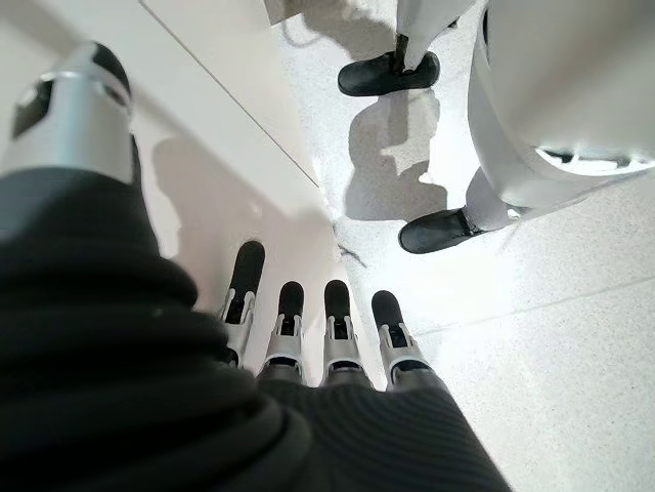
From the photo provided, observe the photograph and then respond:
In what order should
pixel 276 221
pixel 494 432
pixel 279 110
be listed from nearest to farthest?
1. pixel 276 221
2. pixel 279 110
3. pixel 494 432

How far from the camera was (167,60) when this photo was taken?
0.17 meters

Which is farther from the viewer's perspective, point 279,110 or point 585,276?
point 585,276

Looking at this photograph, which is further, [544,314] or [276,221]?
[544,314]

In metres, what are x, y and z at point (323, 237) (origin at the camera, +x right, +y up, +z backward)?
(0.026, -0.013, -0.468)

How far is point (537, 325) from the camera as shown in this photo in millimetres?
553

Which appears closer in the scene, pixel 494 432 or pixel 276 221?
pixel 276 221

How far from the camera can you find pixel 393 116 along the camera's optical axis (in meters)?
0.62

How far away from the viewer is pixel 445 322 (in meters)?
0.57

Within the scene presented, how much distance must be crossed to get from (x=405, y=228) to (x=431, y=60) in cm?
30.5

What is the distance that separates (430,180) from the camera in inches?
23.58

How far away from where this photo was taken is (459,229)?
1.803 feet

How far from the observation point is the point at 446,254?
0.58 meters

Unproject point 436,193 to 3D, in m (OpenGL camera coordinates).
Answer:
(0.239, 0.064, -0.595)

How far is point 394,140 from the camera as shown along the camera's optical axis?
61.5 cm

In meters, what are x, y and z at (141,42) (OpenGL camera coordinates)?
(-0.076, 0.085, -0.152)

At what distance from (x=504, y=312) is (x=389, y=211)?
0.25m

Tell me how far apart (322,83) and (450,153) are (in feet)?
0.92

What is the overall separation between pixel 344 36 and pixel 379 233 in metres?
0.40

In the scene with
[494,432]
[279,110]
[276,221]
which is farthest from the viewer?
[494,432]

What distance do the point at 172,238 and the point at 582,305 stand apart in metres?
0.67

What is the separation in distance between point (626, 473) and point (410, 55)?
73.2 cm

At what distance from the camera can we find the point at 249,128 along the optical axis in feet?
0.89
